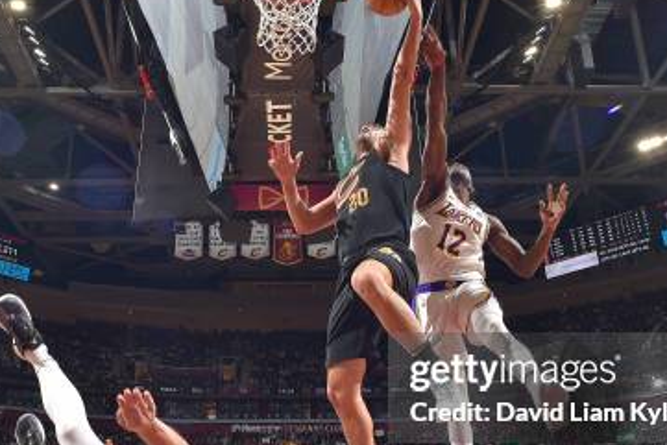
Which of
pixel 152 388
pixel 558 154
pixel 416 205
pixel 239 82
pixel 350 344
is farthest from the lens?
pixel 152 388

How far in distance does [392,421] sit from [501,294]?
7.04 m

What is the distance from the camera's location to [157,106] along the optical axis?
1465 cm

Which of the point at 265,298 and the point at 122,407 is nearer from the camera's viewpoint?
the point at 122,407

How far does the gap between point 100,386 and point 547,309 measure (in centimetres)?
1763

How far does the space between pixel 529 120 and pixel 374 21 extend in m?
12.8

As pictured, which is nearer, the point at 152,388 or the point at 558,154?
the point at 558,154

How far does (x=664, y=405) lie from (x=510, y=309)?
9391 mm

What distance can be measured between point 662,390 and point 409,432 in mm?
8660

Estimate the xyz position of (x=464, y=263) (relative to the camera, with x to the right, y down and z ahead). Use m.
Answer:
(0.78, 0.25, 5.00)

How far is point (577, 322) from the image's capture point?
102ft

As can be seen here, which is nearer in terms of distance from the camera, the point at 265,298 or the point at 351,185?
the point at 351,185

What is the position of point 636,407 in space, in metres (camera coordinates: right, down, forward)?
(9.40, 5.76, 25.99)

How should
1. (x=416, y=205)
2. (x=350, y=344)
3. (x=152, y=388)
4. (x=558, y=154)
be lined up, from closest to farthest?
(x=350, y=344), (x=416, y=205), (x=558, y=154), (x=152, y=388)

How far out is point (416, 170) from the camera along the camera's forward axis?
12.5 m

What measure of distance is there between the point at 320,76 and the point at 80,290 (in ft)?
75.3

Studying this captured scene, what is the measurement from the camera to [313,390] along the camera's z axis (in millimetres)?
32069

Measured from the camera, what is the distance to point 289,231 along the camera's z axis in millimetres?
17079

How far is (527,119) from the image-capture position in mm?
24393

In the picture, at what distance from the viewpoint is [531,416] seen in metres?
27.7

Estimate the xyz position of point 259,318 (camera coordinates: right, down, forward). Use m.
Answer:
(-3.18, 4.13, 35.12)

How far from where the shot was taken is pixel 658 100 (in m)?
20.2

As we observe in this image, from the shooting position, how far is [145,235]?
28.4 meters
